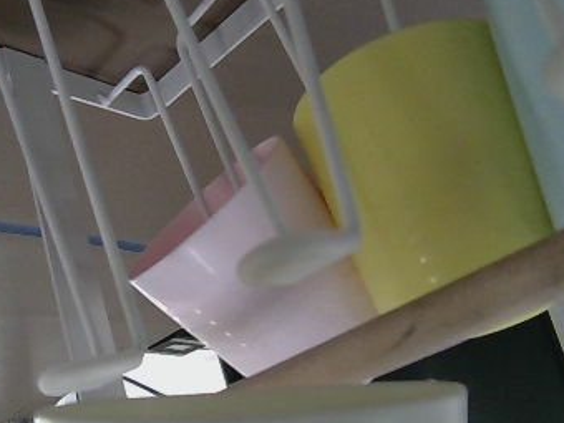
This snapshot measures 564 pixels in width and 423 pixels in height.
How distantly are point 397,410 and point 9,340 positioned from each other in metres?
0.556

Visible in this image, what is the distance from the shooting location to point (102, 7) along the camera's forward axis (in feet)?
0.989

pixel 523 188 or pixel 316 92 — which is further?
pixel 523 188

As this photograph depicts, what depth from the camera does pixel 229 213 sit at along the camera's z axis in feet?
0.786

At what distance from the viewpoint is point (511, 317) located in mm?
173

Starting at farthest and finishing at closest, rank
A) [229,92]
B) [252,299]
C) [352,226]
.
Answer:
[229,92] → [252,299] → [352,226]

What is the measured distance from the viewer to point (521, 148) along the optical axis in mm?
231

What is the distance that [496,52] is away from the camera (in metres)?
0.242

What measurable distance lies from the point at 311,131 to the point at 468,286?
9.6 cm

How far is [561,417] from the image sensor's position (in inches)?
22.31

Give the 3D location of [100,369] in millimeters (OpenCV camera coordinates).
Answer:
(-44, 39, 182)

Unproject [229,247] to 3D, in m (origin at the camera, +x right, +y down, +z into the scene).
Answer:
(-0.016, 0.011, 0.242)

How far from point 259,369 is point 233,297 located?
37mm

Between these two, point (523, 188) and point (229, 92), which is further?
point (229, 92)

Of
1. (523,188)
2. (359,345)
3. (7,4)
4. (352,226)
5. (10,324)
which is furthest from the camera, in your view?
(10,324)

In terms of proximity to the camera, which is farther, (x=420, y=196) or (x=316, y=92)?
(x=420, y=196)

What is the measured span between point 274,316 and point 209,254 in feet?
0.103

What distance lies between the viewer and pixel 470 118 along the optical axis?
0.231 m

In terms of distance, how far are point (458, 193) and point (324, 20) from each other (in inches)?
6.12

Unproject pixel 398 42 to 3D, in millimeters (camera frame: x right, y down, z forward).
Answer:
(34, -50, 239)

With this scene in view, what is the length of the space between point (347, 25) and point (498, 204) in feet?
0.539

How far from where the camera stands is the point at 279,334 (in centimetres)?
25.7

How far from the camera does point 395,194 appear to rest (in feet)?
0.763
